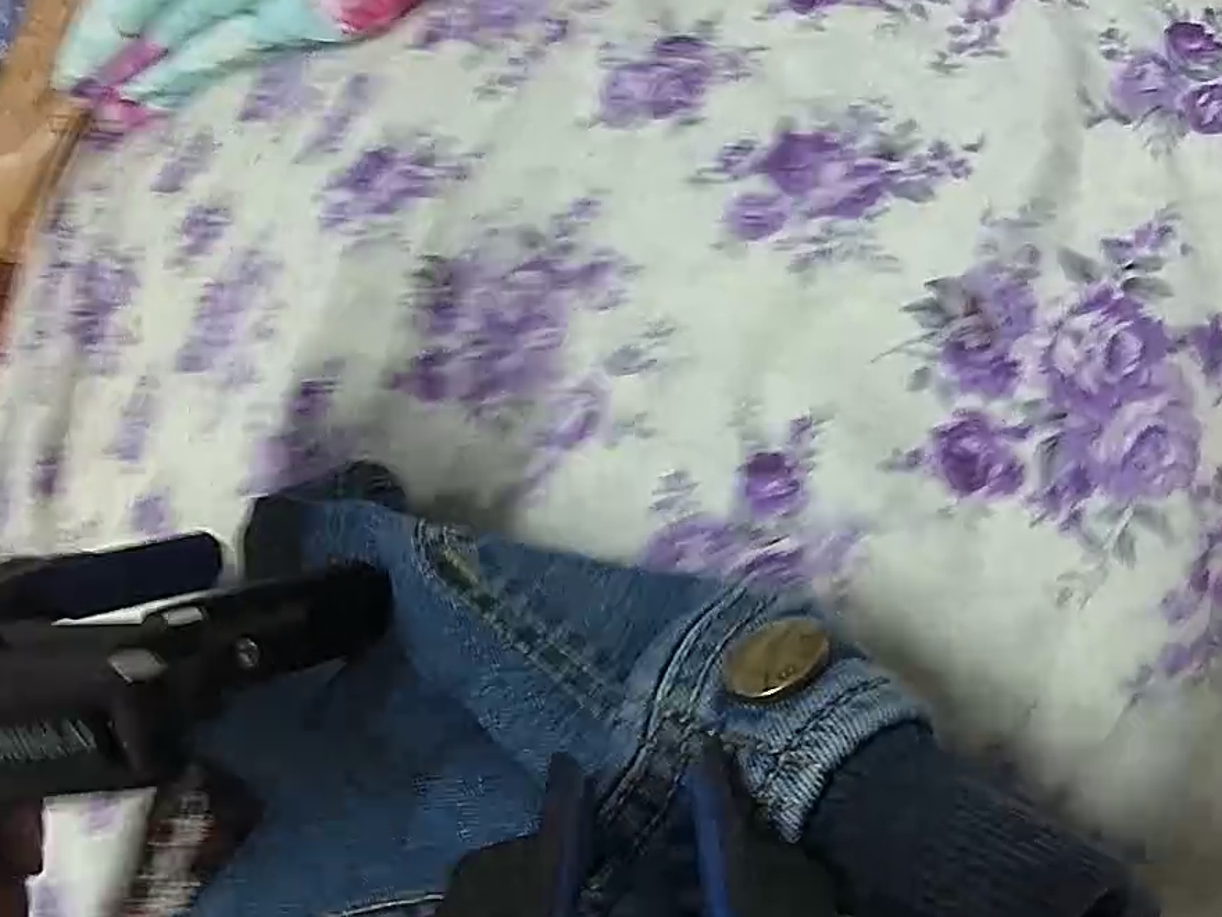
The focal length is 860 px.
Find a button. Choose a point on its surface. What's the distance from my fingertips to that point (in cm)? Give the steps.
Where the fingertips would meet: pixel (646, 796), depth ~ 12.9 cm
Button: pixel (776, 663), depth ~ 12.5 cm
Forward = object depth - fingertip depth = 12.5 - 12.9 = -0.4 cm
Right of the fingertips ~ 1.9 cm
Down from the fingertips ~ -2.1 cm
Total distance = sqrt(forward**2 + right**2 + down**2) = sqrt((-0.4)**2 + 1.9**2 + (-2.1)**2) = 2.9 cm
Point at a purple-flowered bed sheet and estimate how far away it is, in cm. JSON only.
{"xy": [1051, 245], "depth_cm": 16.3}
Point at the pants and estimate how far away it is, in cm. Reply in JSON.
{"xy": [525, 731], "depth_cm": 14.5}
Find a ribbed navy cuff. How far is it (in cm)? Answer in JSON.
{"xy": [983, 870], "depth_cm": 9.8}
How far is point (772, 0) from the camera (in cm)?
22.2
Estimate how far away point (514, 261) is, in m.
0.243
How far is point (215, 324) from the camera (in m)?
0.318
